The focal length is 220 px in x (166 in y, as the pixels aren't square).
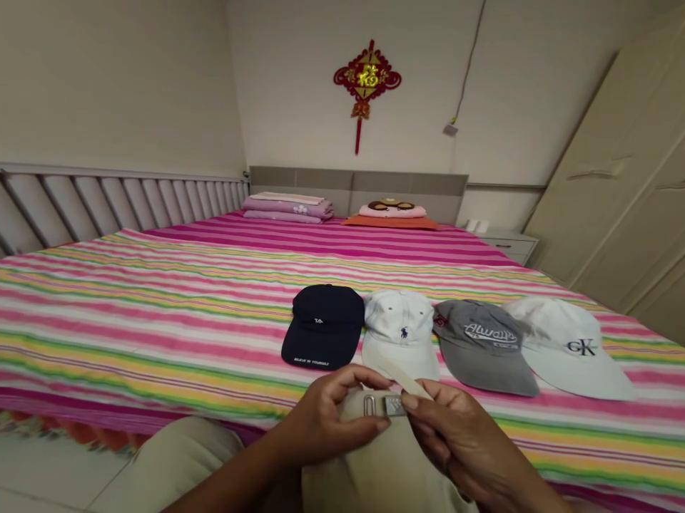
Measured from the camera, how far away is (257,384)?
0.386 metres

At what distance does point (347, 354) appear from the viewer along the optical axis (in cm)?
44.1

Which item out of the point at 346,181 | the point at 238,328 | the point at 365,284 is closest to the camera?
the point at 238,328

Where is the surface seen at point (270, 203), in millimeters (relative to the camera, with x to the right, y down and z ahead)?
(-595, -582, 1851)

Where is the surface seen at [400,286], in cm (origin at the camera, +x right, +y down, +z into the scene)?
(19.5, 13.4, 76.0)

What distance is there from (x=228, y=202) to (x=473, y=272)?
2.052 metres

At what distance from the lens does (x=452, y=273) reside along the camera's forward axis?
0.881 meters

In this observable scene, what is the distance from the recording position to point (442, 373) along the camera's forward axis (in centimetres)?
42.0

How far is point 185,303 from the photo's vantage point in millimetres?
594

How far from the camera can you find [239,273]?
2.637 feet

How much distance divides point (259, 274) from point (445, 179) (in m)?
1.963

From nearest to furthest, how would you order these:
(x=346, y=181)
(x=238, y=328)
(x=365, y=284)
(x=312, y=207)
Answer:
(x=238, y=328) < (x=365, y=284) < (x=312, y=207) < (x=346, y=181)

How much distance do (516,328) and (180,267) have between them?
1.018 metres

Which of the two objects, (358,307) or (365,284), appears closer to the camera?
(358,307)

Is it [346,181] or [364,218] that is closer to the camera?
[364,218]

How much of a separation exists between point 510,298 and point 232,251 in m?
1.061

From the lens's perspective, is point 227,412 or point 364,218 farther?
point 364,218

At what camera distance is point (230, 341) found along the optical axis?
1.542ft

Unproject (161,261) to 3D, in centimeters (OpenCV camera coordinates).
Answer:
(-69.8, 2.6, 85.8)

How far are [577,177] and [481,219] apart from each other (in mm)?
706

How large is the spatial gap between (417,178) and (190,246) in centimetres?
183.1

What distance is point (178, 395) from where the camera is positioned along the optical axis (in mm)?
380

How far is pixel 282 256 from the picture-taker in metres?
0.961
